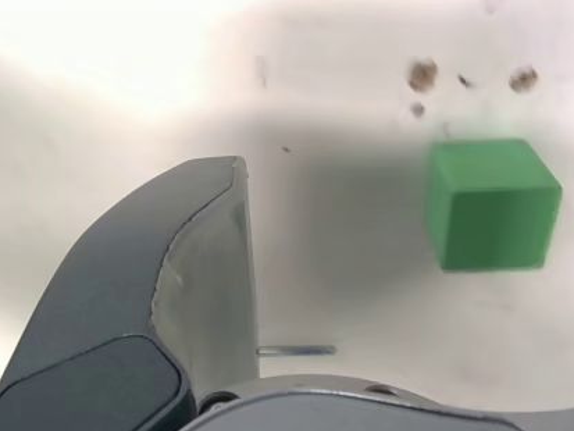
Question: How far would I have to move to get from the surface at (542, 59) to the green cube at (489, 205) in a straight line? I need it in inches. Number only.
Answer: 2.4

Question: What's the range from the camera to the surface at (270, 50)? I need it in inches. Number only.
Answer: 8.5

Question: Give me the range from the camera to the worktop at (7, 43). I need it in inches. Number only.
Answer: 8.3

Question: Depth check: which is nearer the camera, the surface at (375, 203) or the green cube at (489, 205)?
Answer: green cube at (489, 205)

Question: From where the camera stands, is the surface at (292, 28) or the surface at (552, 305) closer?
Answer: surface at (292, 28)

Question: closer to camera: the surface at (555, 334) or the surface at (542, 59)?
Answer: surface at (542, 59)

Question: Report the depth value at the surface at (270, 129). I need it in inches. Number only.
Answer: 9.2

